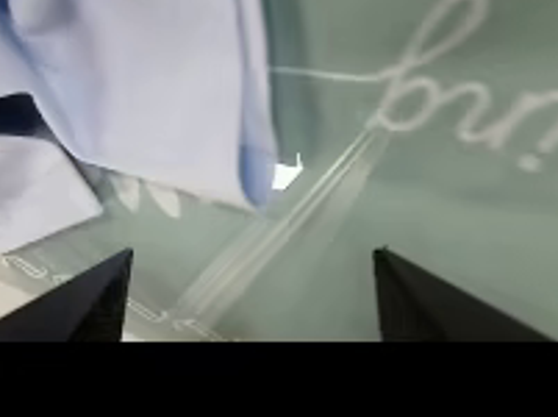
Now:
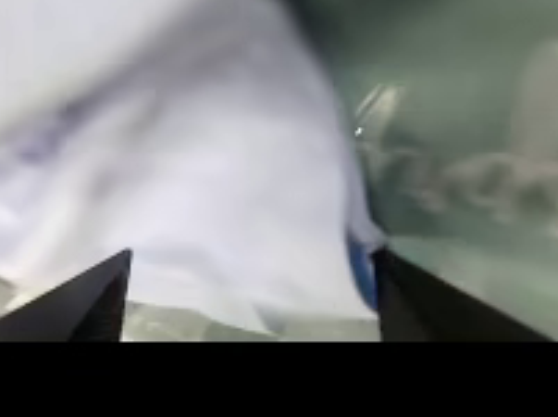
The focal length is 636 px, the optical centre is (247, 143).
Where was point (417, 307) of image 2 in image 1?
on the gripper
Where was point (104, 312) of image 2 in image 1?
on the gripper
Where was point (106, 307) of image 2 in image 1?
on the gripper
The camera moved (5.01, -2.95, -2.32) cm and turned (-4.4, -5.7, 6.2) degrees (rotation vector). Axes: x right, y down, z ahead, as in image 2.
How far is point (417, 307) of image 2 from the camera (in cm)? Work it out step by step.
Same point in image 1: it moves with the camera, so can't triangulate
Depth ≈ 16.0 cm
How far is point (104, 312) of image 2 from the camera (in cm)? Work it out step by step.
Same point in image 1: it moves with the camera, so can't triangulate
Depth ≈ 16.7 cm
